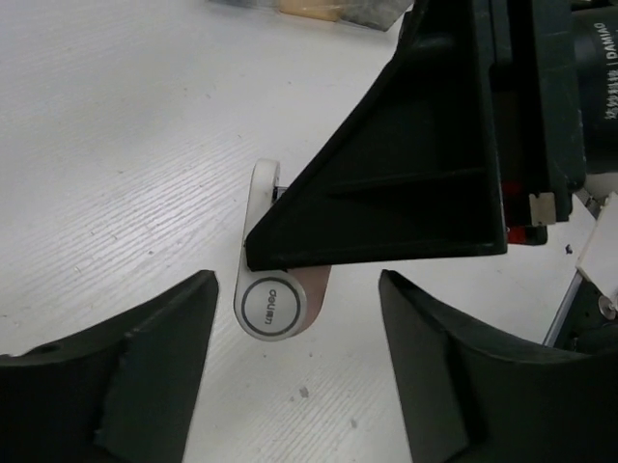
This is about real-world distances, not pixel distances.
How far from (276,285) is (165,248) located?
0.533ft

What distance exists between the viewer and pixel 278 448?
0.254 m

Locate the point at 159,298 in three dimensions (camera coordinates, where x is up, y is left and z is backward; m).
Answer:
(-0.018, 0.045, -0.110)

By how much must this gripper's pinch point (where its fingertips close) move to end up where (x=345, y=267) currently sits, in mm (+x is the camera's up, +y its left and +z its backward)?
(-10, -34, -174)

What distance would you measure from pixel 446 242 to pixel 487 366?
5.6 centimetres

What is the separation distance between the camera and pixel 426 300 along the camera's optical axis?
107 millimetres

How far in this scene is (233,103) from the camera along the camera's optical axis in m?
0.330

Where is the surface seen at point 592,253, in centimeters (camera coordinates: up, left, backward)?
(-2.1, -36.5, -48.6)

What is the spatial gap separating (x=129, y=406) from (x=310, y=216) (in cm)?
7.3

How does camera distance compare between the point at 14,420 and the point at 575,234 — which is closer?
the point at 14,420

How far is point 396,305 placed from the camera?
0.408ft

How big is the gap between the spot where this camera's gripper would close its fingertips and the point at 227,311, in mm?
136

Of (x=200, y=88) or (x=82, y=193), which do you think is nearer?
(x=82, y=193)

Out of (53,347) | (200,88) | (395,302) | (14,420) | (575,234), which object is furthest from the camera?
(575,234)

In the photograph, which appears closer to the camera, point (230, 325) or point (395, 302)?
point (395, 302)

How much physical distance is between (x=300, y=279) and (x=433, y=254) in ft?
0.148

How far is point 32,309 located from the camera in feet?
0.724

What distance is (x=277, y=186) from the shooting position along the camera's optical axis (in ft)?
0.454

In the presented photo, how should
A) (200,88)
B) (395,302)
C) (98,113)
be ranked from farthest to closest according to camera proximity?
(200,88), (98,113), (395,302)

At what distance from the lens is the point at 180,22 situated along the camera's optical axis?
1.096ft

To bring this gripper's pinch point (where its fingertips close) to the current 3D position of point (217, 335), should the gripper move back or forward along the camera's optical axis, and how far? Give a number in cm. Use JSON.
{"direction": "forward", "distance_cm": 11.2}

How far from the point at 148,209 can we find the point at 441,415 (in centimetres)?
24.3

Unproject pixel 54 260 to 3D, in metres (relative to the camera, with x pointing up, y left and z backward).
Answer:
(-0.015, 0.161, -0.234)

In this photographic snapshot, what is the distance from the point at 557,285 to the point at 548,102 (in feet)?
1.372

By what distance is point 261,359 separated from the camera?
10.55 inches

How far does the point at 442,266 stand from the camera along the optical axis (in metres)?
0.373

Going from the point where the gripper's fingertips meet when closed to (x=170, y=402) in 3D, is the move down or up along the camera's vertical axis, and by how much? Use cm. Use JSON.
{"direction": "down", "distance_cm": 3.0}
